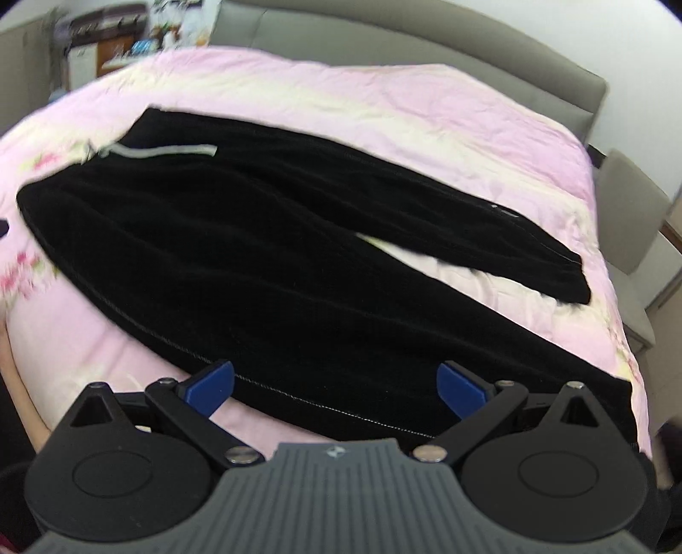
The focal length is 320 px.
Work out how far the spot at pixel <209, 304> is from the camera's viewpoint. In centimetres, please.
Roughly 28.6cm from the viewpoint.

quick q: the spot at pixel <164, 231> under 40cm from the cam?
Yes.

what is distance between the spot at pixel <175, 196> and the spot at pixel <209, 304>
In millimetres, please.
They're about 186mm apart.

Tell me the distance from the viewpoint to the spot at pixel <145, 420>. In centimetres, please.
I'd say 7.8cm.

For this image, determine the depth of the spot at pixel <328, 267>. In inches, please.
The spot at pixel <328, 267> sits about 13.8in away.

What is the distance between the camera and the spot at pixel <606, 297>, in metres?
The spot at pixel <606, 297> sits about 0.507m away.

